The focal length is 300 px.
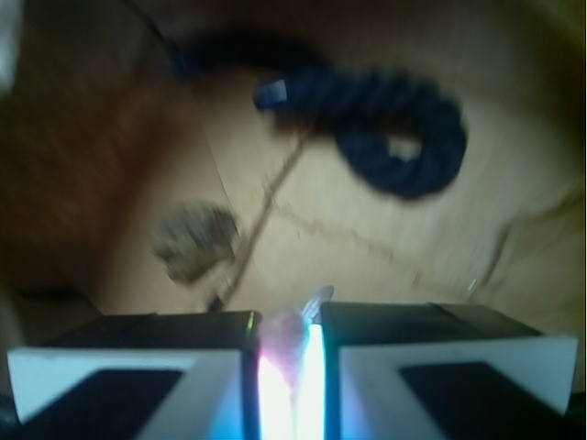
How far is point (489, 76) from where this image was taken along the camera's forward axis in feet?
0.392

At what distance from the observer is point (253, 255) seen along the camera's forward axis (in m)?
0.150

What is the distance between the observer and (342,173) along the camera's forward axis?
144 millimetres

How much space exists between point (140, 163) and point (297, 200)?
0.310ft

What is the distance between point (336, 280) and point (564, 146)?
113mm

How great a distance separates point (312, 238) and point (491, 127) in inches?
3.63

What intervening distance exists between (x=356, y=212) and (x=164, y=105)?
0.122m

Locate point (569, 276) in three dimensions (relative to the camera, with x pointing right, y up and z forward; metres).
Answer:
(0.117, -0.021, 0.110)

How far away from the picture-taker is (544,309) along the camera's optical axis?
113 mm

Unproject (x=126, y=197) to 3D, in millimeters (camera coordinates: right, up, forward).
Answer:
(-88, 15, 171)

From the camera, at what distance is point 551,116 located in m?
0.115

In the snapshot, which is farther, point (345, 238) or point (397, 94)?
point (345, 238)

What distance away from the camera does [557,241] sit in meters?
0.111

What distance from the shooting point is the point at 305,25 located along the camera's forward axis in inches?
5.39

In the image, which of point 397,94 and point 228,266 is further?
point 228,266

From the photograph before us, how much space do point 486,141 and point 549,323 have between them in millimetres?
80

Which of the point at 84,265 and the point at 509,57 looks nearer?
the point at 509,57

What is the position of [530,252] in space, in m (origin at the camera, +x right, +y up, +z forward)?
(0.100, -0.011, 0.113)

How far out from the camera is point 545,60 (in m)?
0.107

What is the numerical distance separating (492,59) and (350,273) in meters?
0.109

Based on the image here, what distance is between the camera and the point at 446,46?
120 millimetres
